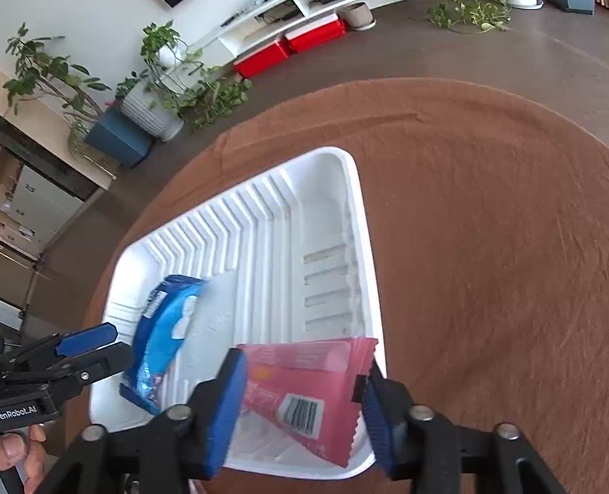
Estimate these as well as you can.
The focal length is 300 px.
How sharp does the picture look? The picture is a little soft, with fine details and small print blurred.
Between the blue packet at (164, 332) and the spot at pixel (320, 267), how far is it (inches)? 5.0
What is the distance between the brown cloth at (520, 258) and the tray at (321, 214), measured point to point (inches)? 5.1
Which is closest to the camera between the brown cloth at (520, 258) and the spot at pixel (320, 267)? brown cloth at (520, 258)
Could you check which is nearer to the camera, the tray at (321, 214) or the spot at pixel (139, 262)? tray at (321, 214)
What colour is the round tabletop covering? Reddish brown
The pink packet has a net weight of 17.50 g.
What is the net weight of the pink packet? 17.50 g
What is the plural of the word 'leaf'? The plural of 'leaf' is 'leaves'.
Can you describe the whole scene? A ribbed plastic tray holding two wrapped packets sits on a round, cloth-covered table, with robot grippers reaching in from the bottom and left. Potted plants and a low shelf unit stand on the floor in the background.
